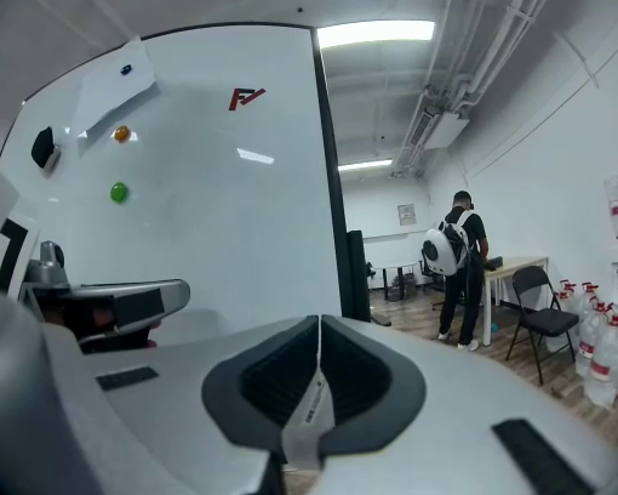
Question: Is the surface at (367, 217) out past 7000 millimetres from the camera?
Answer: No

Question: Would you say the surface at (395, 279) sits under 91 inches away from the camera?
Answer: No

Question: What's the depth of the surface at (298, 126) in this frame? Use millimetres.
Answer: Somewhere near 270 millimetres.

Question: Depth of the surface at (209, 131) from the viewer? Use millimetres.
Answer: 242 millimetres.

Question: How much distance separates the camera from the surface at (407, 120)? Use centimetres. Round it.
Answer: 263 centimetres or so.

